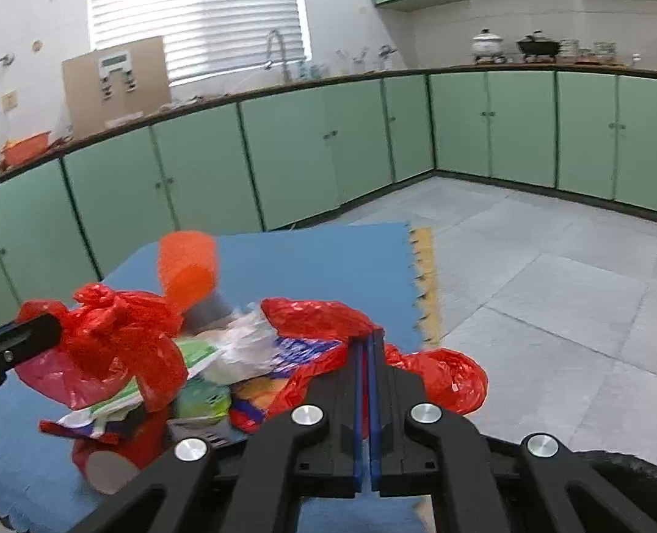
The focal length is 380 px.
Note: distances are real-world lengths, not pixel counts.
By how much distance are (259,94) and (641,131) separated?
1.89 m

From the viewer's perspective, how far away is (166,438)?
26.1 cm

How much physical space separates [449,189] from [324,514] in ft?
7.42

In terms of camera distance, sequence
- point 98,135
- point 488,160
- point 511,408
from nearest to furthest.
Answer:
1. point 511,408
2. point 98,135
3. point 488,160

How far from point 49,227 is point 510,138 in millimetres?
2426

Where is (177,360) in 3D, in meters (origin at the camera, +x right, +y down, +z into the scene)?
(-0.095, 0.060, 0.218)

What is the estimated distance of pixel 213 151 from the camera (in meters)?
1.62

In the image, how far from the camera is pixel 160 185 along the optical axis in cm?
152.9

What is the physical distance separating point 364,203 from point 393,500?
82.98 inches

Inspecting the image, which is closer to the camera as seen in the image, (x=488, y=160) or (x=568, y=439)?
(x=568, y=439)

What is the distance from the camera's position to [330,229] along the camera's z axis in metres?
0.60

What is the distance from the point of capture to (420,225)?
5.935 ft

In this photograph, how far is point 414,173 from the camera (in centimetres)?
240.6

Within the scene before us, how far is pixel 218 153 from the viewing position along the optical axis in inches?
64.51

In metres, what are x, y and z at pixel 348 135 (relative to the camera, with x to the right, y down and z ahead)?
(0.104, -0.730, 2.013)

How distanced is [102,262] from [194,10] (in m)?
1.52

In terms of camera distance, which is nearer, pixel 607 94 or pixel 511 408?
pixel 511 408

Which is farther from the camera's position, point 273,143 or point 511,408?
point 273,143

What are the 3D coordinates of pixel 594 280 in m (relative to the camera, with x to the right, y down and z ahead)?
(0.949, 0.066, 1.106)

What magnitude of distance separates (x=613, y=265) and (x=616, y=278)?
4.01 inches

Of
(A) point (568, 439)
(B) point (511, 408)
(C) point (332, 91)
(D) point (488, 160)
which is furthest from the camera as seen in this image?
(D) point (488, 160)

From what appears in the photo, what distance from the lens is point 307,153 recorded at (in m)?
1.91

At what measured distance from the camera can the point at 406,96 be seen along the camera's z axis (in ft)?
7.13
